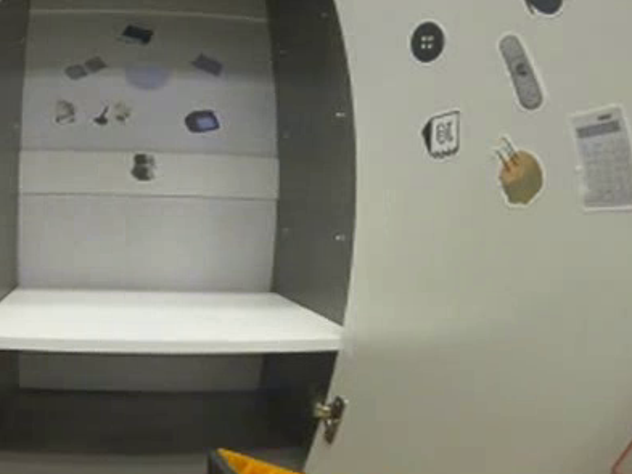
[request] Please estimate how far pixel (55,407) lies from pixel (89,7). (Unit: inches)
[reply] 27.4 inches
[request] dist pixel (240,243) to pixel (406,323) (inches)?
[reply] 16.4 inches
[request] Please report the distance between the lens and pixel (55,407). (Unit: inches)
[reply] 24.3 inches
[request] What's the 3D distance pixel (452,408) to pixel (60,304) (inches)?
[reply] 18.9 inches
[request] I'm trying to tell which is farther from the camera, pixel (240,243) or pixel (481,362).
[reply] pixel (240,243)
[request] Which is at less depth: pixel (60,304) or pixel (452,408)?
[reply] pixel (452,408)
[request] pixel (89,7) further from lens than pixel (406,323)
Write 1 for yes and 0 for no.
[reply] 1
